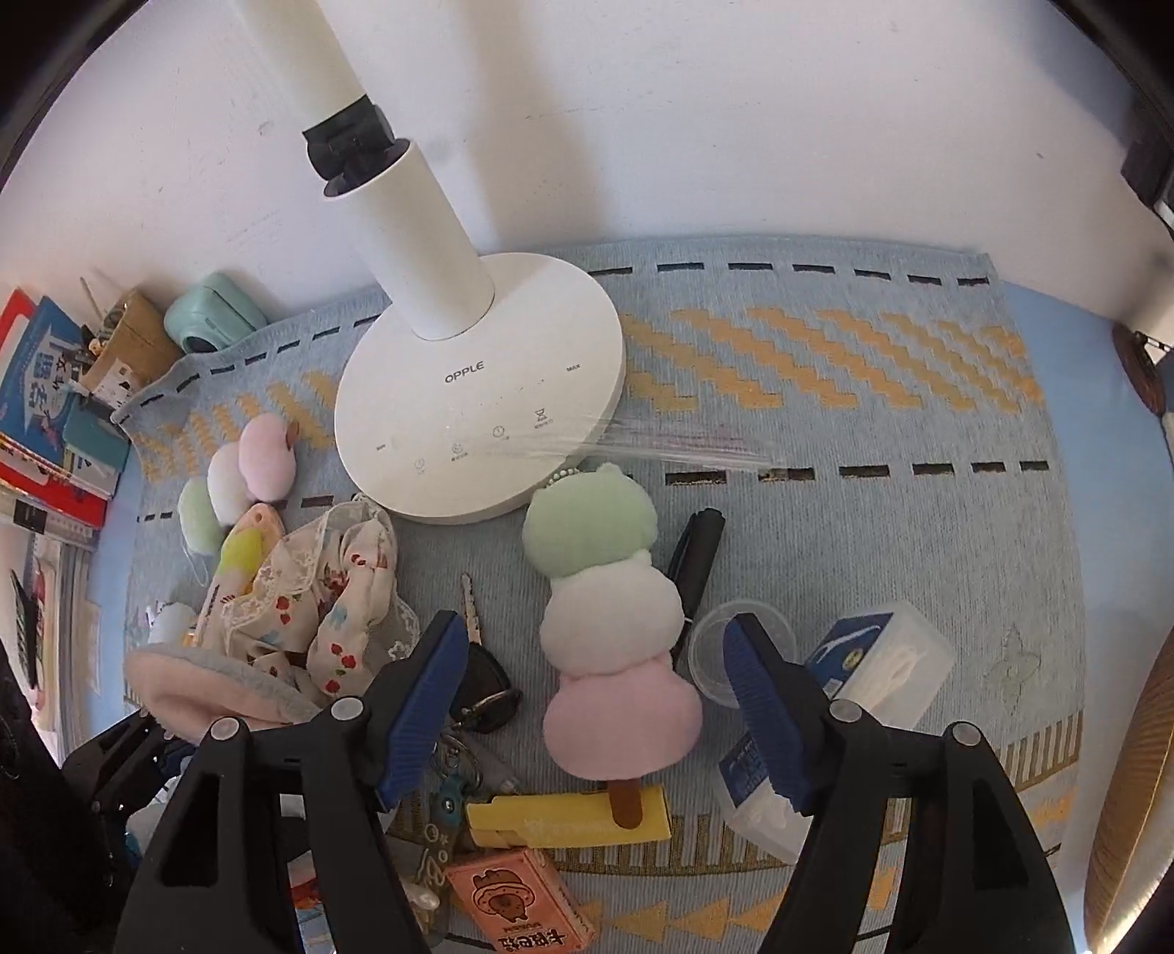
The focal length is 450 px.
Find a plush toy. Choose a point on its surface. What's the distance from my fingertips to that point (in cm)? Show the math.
Where the fingertips would meet: at (600, 626), depth ≈ 12.9 cm
Plush toy: at (621, 717), depth ≈ 12.1 cm
Forward = object depth - fingertip depth = 12.1 - 12.9 = -0.8 cm
Right of the fingertips ≈ 0.6 cm
Down from the fingertips ≈ 2.6 cm
Distance = √(forward² + right² + down²) = √((-0.8)² + 0.6² + 2.6²) = 2.8 cm
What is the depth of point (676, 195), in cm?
20.0
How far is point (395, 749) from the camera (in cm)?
6.6
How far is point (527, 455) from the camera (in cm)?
18.2
